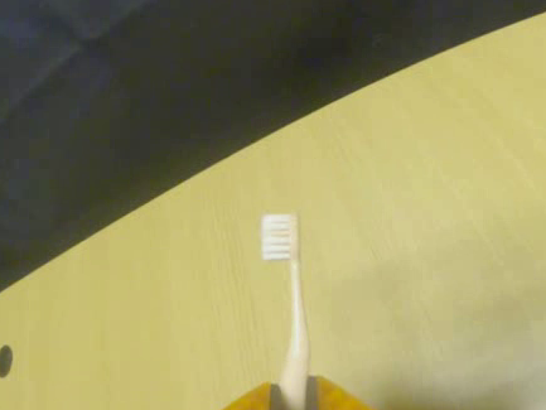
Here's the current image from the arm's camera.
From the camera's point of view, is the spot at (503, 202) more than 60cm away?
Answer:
No.
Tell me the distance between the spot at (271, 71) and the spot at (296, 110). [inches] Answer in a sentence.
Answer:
Taking depth into account, the spot at (271, 71) and the spot at (296, 110) are 2.9in apart.
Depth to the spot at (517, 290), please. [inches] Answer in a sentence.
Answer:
Seen from the camera, the spot at (517, 290) lies at a depth of 9.1in.
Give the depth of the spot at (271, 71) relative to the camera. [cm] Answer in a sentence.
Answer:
The spot at (271, 71) sits 48.2cm from the camera.
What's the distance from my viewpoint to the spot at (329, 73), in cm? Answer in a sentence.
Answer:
Along the camera's viewing axis, the spot at (329, 73) is 49.0cm out.
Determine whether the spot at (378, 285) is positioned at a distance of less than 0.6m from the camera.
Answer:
Yes.
